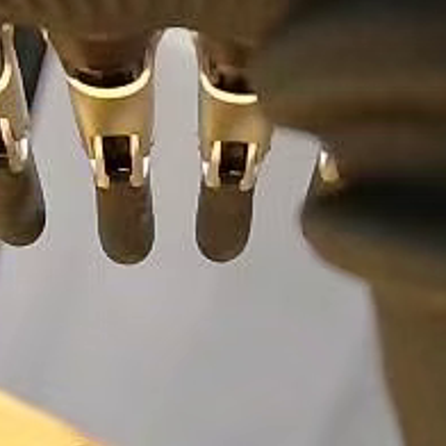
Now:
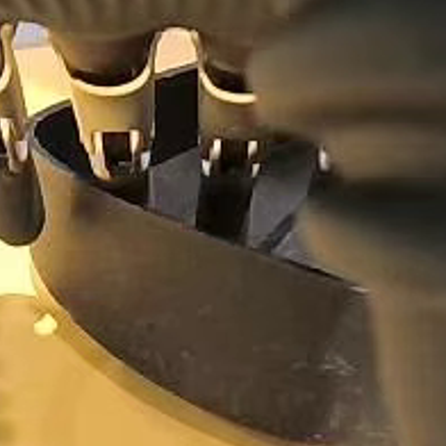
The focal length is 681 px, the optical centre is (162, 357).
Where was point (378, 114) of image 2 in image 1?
on the gripper
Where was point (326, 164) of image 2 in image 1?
on the gripper
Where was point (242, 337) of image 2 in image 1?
out of view
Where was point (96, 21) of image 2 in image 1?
on the gripper
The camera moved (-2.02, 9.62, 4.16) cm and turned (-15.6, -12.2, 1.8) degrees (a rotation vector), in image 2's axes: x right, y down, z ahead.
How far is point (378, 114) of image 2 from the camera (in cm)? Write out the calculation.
Match in image 1: it moves with the camera, so can't triangulate
Depth ≈ 5.2 cm
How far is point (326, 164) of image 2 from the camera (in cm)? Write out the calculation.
Match in image 1: it moves with the camera, so can't triangulate
Depth ≈ 6.3 cm
